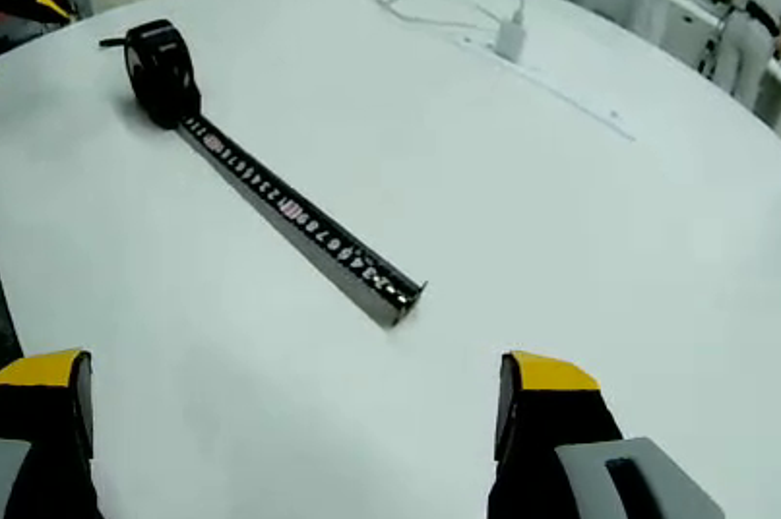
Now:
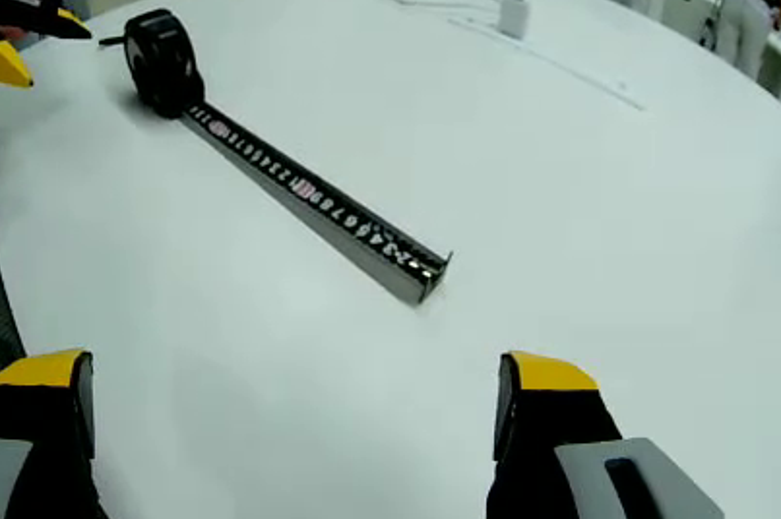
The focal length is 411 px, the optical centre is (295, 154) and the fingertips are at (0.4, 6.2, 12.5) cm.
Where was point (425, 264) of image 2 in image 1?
[401, 289]
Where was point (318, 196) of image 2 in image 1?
[305, 218]
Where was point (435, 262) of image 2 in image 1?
[410, 288]
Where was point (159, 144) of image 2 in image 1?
[154, 153]
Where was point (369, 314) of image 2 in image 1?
[347, 334]
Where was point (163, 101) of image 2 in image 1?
[160, 112]
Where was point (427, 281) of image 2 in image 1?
[401, 307]
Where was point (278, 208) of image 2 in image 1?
[265, 225]
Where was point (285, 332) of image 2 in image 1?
[267, 346]
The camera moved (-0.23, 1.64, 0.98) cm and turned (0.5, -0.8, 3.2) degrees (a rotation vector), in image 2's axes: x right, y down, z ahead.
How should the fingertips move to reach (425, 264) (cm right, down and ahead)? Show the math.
Same point in image 1: (401, 289)
Lens distortion: too large to triangulate
Estimated depth ≈ 20.7 cm
Right of the camera ≈ 7.0 cm
Down from the camera ≈ 5.9 cm
Offset = (right, down, depth) − fingertips = (7.0, 5.9, 20.7) − (0.4, 6.2, 12.5) = (6.6, -0.3, 8.2) cm
Would closing now pinch that exact spot? no
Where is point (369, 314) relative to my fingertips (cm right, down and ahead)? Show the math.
Same point in image 1: (347, 334)
Lens distortion: too large to triangulate
Estimated depth ≈ 20.0 cm
Right of the camera ≈ 3.8 cm
Down from the camera ≈ 8.4 cm
Offset = (right, down, depth) − fingertips = (3.8, 8.4, 20.0) − (0.4, 6.2, 12.5) = (3.4, 2.2, 7.5) cm
Would closing now pinch that exact spot? no
